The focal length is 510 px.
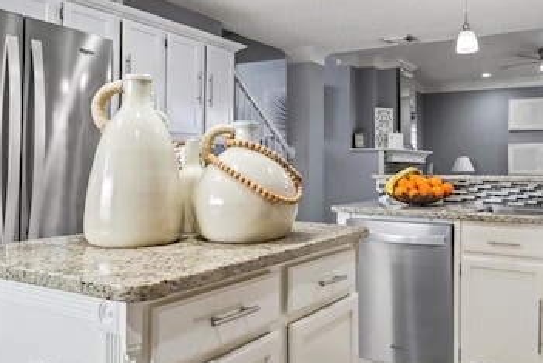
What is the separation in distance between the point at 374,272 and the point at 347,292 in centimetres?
125

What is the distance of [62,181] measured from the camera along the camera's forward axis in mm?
2297

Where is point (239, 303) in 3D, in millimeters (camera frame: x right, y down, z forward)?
(-66, 275, 1196)

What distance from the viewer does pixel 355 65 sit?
21.5ft

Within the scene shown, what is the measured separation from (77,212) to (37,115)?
17.5 inches

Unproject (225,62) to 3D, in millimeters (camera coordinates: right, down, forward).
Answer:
(-353, -964, 4164)

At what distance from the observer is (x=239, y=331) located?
1204 mm

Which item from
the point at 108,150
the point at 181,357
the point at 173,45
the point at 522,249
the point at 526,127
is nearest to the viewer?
the point at 181,357

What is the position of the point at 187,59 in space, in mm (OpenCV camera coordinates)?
(-604, -903, 3830)

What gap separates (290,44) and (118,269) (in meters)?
4.46

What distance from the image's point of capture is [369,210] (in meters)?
2.82

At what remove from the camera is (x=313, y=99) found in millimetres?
5537

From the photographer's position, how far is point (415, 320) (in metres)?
2.72

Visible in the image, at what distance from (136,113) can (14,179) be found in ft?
3.49

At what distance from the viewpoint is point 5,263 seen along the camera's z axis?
1.15 meters

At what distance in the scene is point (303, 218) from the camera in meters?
5.49

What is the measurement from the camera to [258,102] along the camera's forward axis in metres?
5.51

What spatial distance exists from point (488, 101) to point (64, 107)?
7.43 metres

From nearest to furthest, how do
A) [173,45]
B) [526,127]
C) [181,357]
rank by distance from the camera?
[181,357], [173,45], [526,127]

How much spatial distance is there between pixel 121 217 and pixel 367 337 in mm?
2001

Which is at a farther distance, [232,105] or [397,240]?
[232,105]

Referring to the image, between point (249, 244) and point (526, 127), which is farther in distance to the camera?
point (526, 127)

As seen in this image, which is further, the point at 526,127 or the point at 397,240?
the point at 526,127
